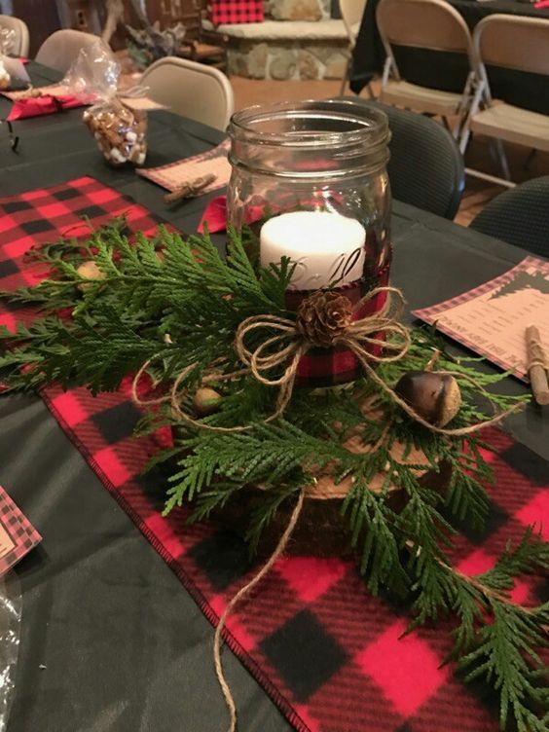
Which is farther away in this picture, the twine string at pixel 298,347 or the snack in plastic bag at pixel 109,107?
snack in plastic bag
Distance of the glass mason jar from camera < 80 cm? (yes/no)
Yes.
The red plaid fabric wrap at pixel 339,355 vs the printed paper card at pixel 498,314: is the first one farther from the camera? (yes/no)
No.
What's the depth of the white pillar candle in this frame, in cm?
53.0
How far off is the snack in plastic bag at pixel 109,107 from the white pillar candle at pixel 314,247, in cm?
65.0
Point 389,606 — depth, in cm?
52.0
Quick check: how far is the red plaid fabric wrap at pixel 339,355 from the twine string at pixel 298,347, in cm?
3.1
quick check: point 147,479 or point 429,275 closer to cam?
point 147,479
